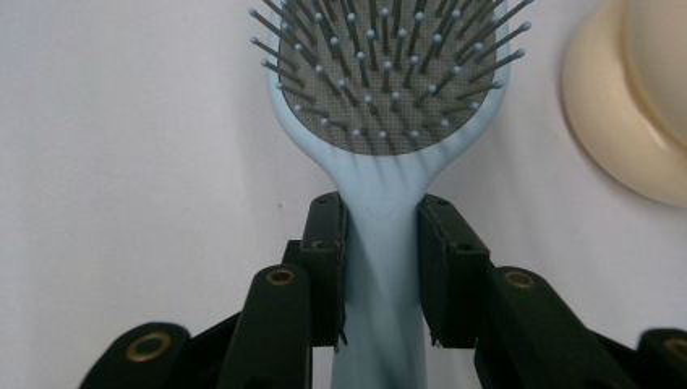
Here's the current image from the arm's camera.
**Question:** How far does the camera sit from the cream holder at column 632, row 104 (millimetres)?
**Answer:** 124 millimetres

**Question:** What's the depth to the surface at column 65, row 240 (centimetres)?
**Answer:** 13.5 centimetres

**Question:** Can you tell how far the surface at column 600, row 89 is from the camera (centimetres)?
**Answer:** 13.3 centimetres

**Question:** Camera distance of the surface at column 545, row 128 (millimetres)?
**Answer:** 156 millimetres

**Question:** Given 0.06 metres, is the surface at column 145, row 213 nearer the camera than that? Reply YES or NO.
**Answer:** NO

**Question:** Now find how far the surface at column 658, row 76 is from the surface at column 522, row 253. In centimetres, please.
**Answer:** 7.4 centimetres

